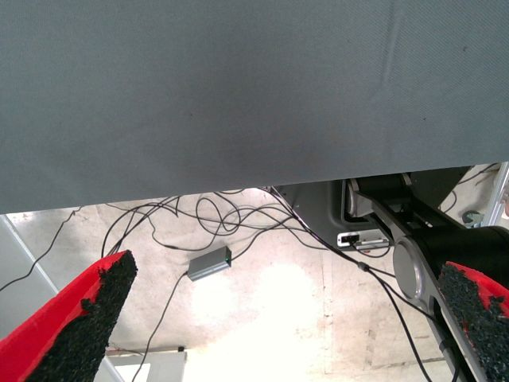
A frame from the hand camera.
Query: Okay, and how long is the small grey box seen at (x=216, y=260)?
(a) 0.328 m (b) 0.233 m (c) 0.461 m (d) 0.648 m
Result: (b)
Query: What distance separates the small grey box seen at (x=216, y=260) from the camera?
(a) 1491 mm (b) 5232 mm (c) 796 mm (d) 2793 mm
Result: (a)
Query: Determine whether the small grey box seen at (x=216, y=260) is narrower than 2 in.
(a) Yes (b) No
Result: (b)
